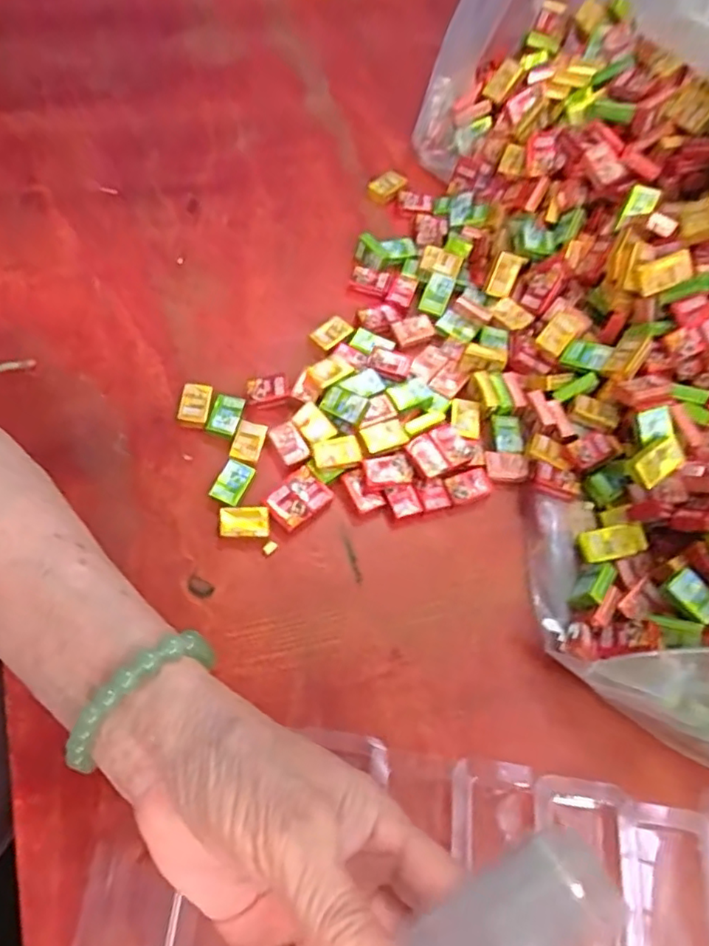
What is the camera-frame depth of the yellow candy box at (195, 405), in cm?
34.5
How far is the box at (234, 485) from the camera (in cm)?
32.5
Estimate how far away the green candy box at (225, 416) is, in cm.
33.9
